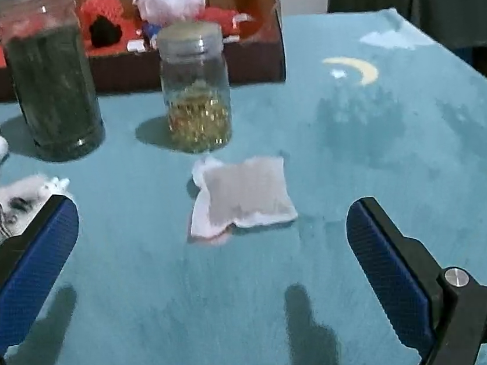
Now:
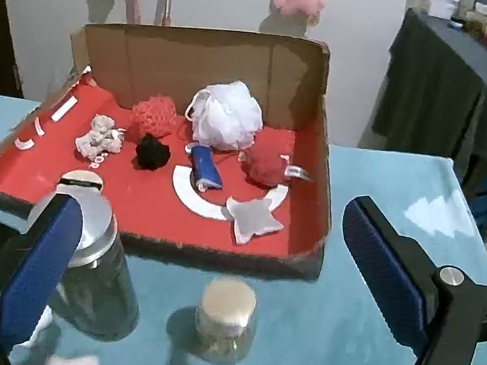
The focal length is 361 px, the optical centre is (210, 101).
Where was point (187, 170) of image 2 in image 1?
[140, 41]
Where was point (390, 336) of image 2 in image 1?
[380, 106]
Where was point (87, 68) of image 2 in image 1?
out of view
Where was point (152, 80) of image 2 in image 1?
out of view
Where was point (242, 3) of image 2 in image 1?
out of view
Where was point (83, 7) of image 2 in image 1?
hidden
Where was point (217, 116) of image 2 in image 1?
out of view
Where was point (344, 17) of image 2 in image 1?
out of view
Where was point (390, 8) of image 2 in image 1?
out of view
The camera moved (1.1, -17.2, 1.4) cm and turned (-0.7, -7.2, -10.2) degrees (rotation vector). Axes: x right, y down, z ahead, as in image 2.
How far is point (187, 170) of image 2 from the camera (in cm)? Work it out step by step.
Match in image 1: (140, 41)
Lens distortion: small
Without the rotation = (140, 41) rotated by (0.7, 7.2, 10.2) degrees = (198, 30)
Parallax in y = 30 − 170 = -140 px
Pixels from centre = 30 − 101 = -71 px
Depth = (focal length × move down − pixels from centre × move ahead) / parallax = (361 × (-17.2) − (-71) × 1.4) / (-140) = (-6209.2 − (-99.4)) / (-140) = -6109.8 / (-140) = 43.6 cm
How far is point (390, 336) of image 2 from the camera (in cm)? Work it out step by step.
Match in image 1: (380, 106)
Lens distortion: too large to triangulate
Depth ≈ 22.8 cm
